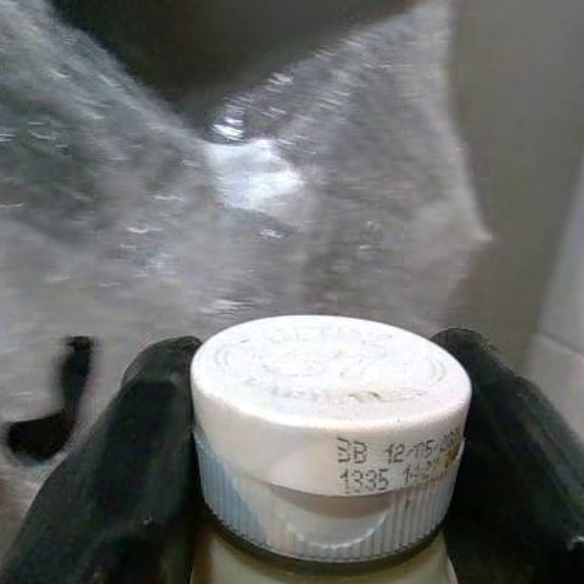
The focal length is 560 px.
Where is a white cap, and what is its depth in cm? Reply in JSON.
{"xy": [331, 415], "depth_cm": 6.0}
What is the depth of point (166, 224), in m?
0.186
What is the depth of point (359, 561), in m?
0.064
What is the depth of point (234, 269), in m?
0.202
